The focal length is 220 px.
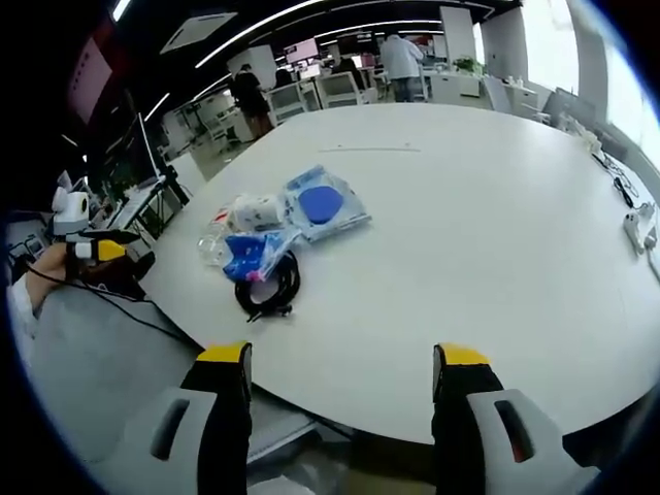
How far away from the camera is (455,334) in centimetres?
20.6

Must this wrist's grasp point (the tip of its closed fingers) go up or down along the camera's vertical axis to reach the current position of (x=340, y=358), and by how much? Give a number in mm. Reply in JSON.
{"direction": "down", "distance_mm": 63}

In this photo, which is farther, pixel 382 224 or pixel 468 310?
pixel 382 224

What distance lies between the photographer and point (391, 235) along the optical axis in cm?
32.1

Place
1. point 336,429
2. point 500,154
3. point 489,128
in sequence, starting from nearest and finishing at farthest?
point 336,429 < point 500,154 < point 489,128

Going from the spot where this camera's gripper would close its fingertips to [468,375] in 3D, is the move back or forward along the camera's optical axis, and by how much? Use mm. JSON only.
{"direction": "back", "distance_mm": 59}

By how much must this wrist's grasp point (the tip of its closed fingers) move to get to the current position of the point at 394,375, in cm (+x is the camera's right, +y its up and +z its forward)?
(4.5, -7.3, 6.8)

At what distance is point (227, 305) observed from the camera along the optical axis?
0.997ft

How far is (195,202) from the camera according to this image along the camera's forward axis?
618 mm

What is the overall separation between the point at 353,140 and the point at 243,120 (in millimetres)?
3933

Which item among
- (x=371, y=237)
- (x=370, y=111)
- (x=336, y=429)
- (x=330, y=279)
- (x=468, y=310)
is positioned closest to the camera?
(x=336, y=429)

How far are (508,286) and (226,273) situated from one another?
0.433m

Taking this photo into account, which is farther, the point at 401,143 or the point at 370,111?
the point at 370,111

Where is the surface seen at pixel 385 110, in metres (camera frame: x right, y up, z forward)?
(0.194, 0.609, 0.787)

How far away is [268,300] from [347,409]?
0.560 feet

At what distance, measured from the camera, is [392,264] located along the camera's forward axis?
28.8cm

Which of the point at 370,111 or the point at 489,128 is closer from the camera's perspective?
the point at 489,128

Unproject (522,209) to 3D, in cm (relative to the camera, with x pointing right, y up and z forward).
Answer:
(33.3, 7.7, 29.1)

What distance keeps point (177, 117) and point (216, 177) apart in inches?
205.91

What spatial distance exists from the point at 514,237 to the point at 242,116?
14.590ft

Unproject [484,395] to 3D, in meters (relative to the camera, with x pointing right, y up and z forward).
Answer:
(0.052, -0.052, 0.053)

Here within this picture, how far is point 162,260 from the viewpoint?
0.450 metres

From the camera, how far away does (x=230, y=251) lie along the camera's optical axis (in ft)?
1.238

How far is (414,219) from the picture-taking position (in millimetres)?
334

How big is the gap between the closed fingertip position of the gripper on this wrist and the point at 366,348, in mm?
110

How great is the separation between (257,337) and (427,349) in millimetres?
211

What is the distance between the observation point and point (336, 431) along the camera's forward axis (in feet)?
0.576
